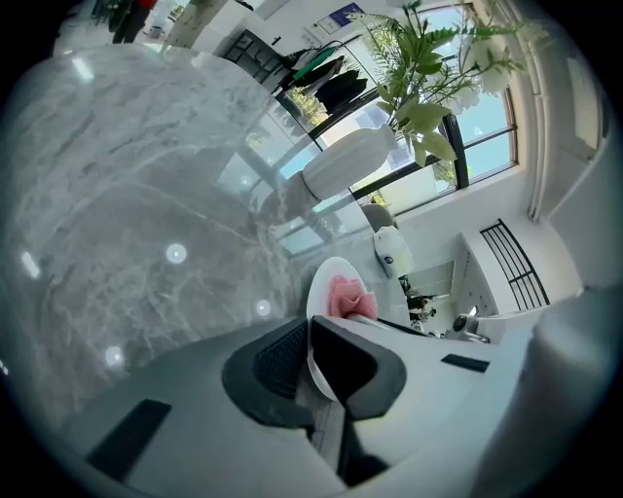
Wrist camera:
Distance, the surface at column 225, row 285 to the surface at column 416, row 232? 399.8 cm.
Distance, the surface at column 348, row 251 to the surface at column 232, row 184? 18.5 cm.
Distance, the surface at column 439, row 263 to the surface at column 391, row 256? 491.4 cm.
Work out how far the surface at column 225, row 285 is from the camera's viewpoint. 7.5 cm.
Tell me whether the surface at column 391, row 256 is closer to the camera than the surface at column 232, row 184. No.
